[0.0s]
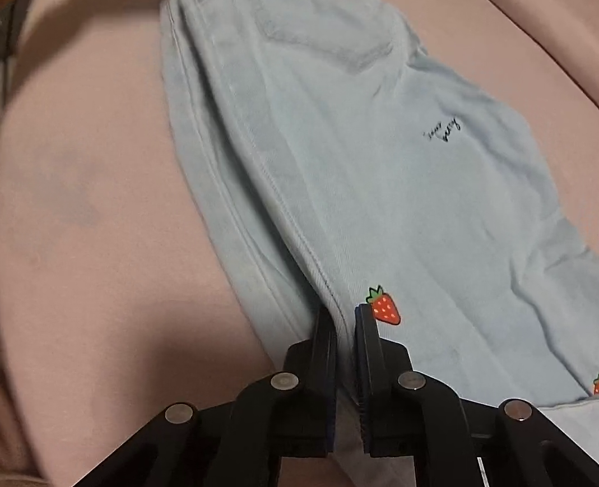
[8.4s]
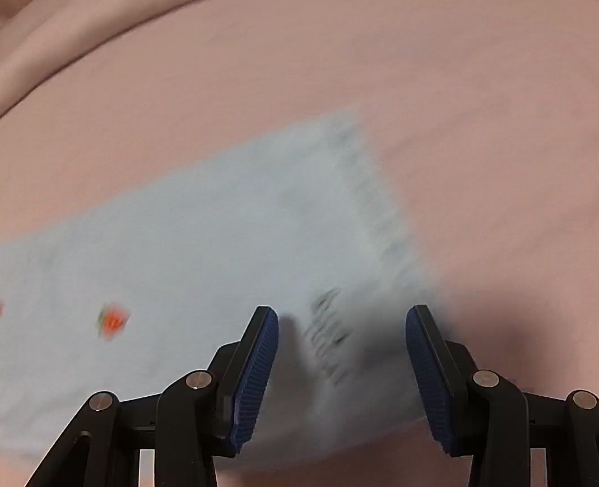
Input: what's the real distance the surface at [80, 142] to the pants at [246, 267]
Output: The distance is about 0.210 meters.
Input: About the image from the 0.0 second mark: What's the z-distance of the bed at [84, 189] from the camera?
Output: Roughly 0.124 meters from the viewpoint.
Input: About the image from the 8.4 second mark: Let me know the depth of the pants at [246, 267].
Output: About 0.134 meters from the camera.
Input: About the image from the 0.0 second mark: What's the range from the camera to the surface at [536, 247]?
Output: It's about 0.157 meters away.
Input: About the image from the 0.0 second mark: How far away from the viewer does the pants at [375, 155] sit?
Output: Around 0.160 meters.
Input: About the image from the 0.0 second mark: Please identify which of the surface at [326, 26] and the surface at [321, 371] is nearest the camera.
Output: The surface at [321, 371] sits closer.
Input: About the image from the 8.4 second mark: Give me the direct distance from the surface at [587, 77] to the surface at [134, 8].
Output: It comes to 0.500 meters.
